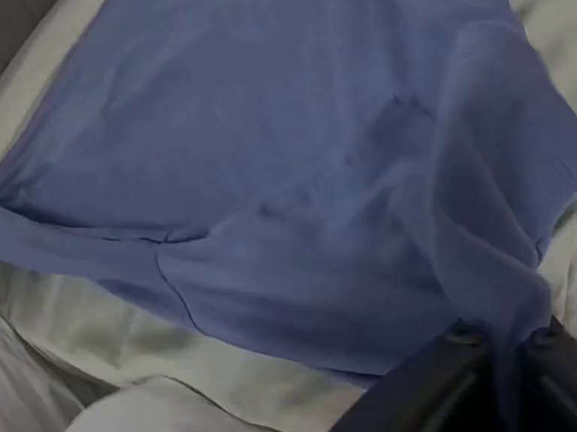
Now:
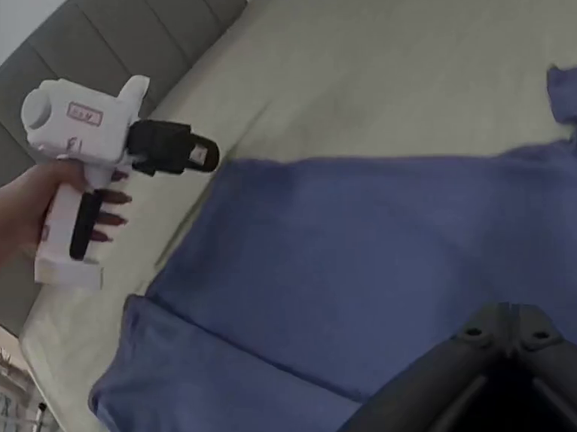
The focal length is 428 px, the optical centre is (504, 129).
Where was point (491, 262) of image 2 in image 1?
[248, 3]
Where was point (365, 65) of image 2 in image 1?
out of view
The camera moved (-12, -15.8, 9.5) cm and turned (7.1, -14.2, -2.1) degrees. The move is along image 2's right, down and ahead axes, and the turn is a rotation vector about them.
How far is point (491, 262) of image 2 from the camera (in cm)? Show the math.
Match in image 1: (248, 3)
Lens distortion: too large to triangulate
Depth ≈ 27.2 cm
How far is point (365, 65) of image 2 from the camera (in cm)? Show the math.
Match in image 1: out of view, so can't triangulate
Depth ≈ 52.7 cm
